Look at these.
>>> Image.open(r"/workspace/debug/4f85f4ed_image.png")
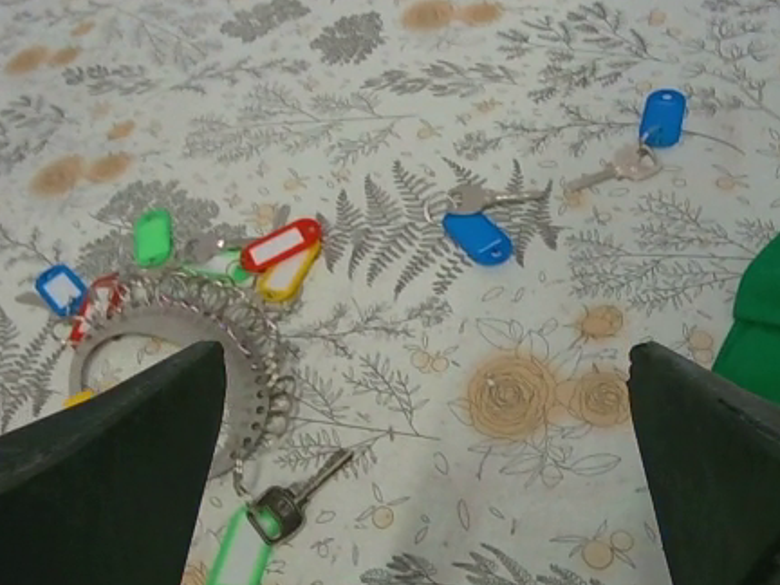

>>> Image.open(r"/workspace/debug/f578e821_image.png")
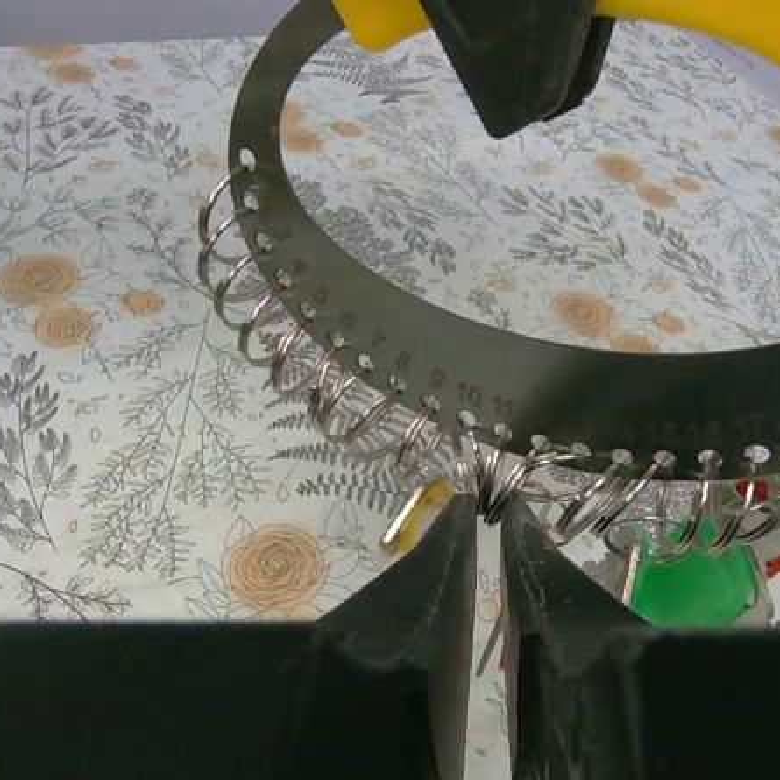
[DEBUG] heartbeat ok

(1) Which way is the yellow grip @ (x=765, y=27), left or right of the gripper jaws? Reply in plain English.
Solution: I'm going with right.
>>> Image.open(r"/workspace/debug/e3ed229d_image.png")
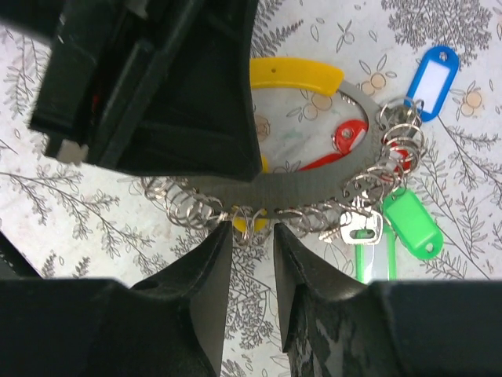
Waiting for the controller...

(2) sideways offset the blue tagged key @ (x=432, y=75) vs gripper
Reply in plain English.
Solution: Best guess: 10.9cm right.
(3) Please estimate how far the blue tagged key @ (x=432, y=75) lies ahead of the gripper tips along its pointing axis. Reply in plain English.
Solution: Approximately 9.2cm.
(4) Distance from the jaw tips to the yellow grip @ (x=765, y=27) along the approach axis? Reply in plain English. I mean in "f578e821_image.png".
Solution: Something like 1.5cm.
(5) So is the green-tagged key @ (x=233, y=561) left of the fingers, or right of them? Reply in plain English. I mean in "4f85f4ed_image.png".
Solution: Pretty sure it's left.
